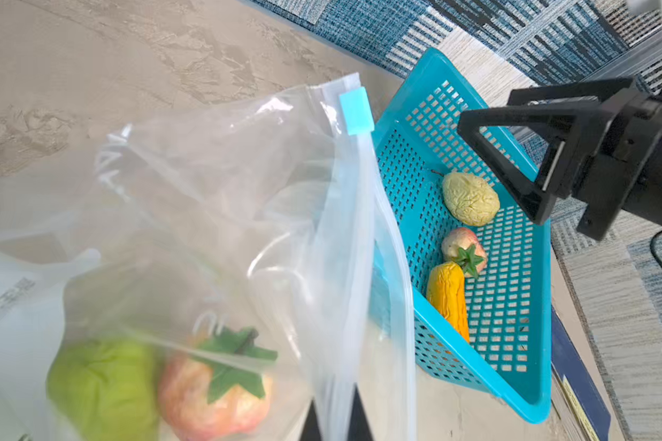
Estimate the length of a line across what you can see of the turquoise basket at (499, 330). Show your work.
Physical size ≈ 39.5 cm
Opposite edges: (435, 50), (503, 400)
Size in pixels = sqrt((503 - 435)^2 + (400 - 50)^2) = 357 px
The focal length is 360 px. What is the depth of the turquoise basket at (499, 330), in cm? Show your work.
Distance from the camera = focal length * physical size / size in pixels = 360 * 39.5 / 357 = 39.8 cm
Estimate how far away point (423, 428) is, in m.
0.354
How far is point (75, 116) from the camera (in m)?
0.285
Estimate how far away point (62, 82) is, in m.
0.290
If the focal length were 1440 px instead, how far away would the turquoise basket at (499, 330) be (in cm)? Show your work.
Distance from the camera = focal length * physical size / size in pixels = 1440 * 39.5 / 357 = 159.3 cm
